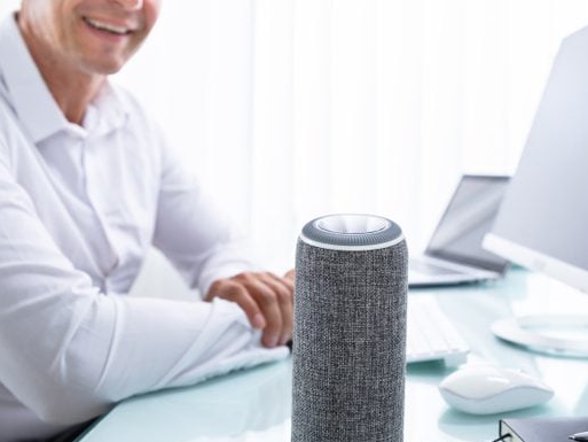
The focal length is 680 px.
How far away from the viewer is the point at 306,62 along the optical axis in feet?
7.25

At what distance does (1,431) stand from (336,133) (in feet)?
4.75

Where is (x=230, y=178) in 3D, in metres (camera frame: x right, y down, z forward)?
(-0.21, -0.14, 2.24)

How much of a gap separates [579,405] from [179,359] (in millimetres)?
430

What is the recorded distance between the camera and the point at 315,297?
0.47 m

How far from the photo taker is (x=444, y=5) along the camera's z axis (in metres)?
2.16

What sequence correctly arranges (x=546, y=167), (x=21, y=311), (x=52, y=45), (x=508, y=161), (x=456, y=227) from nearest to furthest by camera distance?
(x=21, y=311), (x=546, y=167), (x=52, y=45), (x=456, y=227), (x=508, y=161)

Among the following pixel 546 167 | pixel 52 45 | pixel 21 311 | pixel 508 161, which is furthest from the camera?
pixel 508 161

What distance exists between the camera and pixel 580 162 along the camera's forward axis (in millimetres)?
906

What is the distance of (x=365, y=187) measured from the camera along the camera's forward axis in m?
2.21

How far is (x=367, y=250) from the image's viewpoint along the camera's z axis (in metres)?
0.46

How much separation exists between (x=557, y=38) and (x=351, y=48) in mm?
670

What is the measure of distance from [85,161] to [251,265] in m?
0.39

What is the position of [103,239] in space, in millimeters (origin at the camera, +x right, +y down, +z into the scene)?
(-336, 31, 1231)

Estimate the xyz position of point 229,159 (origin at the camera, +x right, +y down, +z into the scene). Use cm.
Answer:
(-21, -20, 224)

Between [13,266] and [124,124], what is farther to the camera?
[124,124]

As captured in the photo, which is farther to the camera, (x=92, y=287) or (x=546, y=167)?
(x=546, y=167)

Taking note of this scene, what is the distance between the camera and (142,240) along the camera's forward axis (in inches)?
55.1

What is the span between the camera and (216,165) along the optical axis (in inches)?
88.1

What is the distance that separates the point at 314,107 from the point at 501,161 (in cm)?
63

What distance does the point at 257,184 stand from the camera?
7.33 feet

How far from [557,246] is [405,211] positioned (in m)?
1.29

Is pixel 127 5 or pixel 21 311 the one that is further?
pixel 127 5
